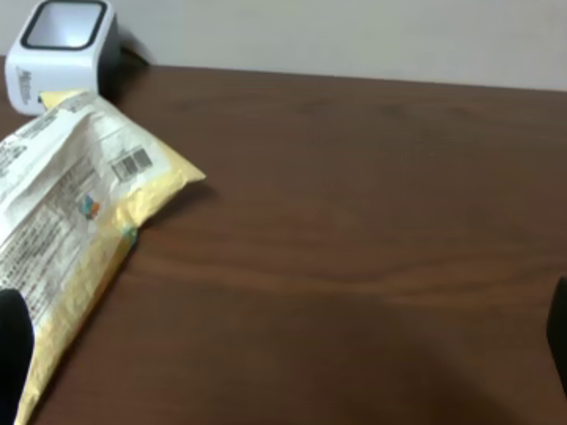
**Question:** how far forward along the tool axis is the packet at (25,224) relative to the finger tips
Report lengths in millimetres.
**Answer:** 158 mm ahead.

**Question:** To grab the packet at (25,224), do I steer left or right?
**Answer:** Left!

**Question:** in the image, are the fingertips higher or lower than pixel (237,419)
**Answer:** In the image, the fingertips appear higher than pixel (237,419).

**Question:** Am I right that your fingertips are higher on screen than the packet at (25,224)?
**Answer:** No.

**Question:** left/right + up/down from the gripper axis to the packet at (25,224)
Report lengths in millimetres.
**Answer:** Move the gripper 137 mm left and 81 mm down.

